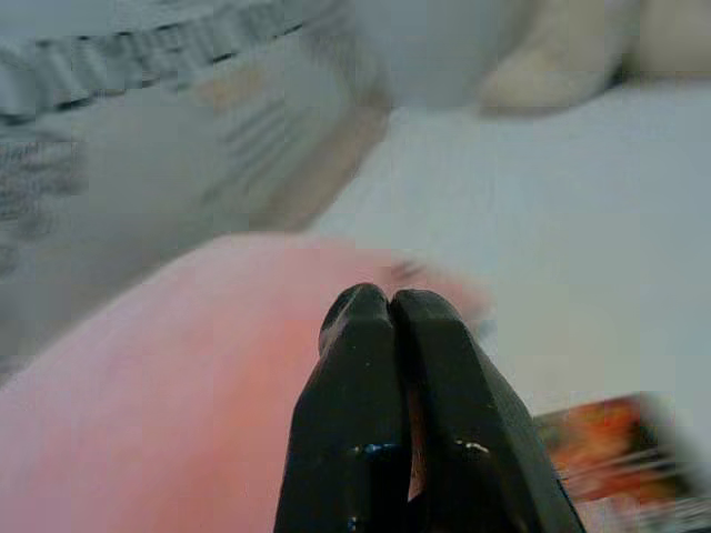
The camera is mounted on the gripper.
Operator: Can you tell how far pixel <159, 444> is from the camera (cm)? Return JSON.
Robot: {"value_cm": 20.1}
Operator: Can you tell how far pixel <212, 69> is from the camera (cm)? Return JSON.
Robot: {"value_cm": 58.2}
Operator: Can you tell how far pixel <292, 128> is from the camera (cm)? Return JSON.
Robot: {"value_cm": 74.1}
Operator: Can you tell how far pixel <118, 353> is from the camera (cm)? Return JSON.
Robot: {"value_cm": 25.5}
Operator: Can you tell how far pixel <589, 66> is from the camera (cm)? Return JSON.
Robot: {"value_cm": 85.6}
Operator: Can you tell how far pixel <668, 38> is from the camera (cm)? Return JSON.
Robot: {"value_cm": 81.9}
